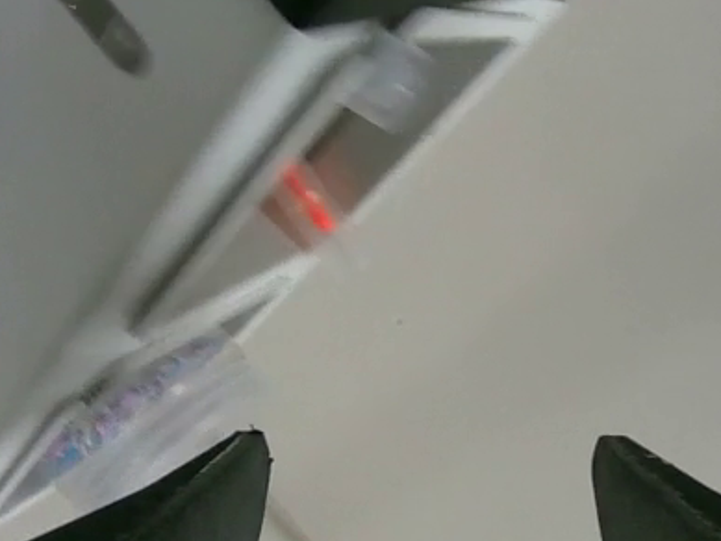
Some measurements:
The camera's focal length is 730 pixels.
Does the white organiser at (x=26, y=178) lie left or right of the jaws?
Left.
How far forward along the gripper's pointing direction does the white organiser at (x=26, y=178) sit relative to the gripper's fingertips? [centimetres] Roughly is fine.
1 cm.
